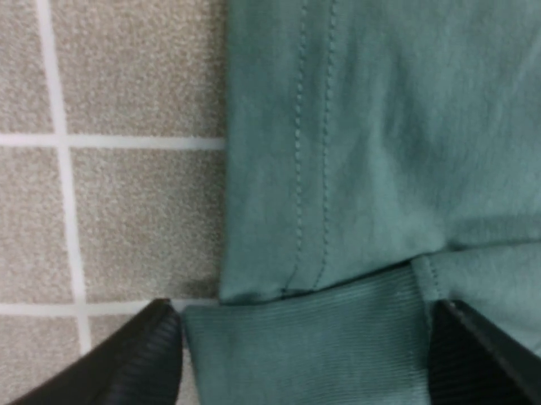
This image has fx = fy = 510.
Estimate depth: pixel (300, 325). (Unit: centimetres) 11.3 cm
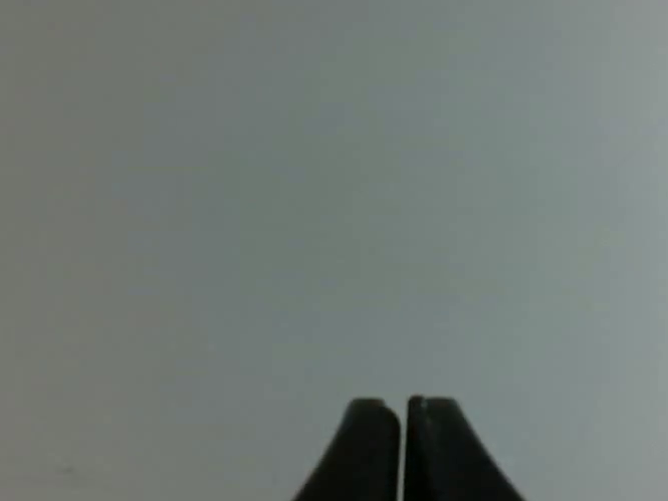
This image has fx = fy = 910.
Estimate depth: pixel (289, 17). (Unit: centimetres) 36.7 cm
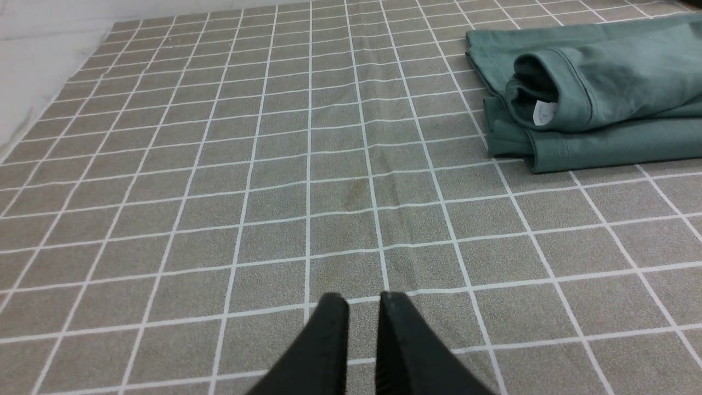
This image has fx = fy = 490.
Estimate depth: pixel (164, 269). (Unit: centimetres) 32.3 cm
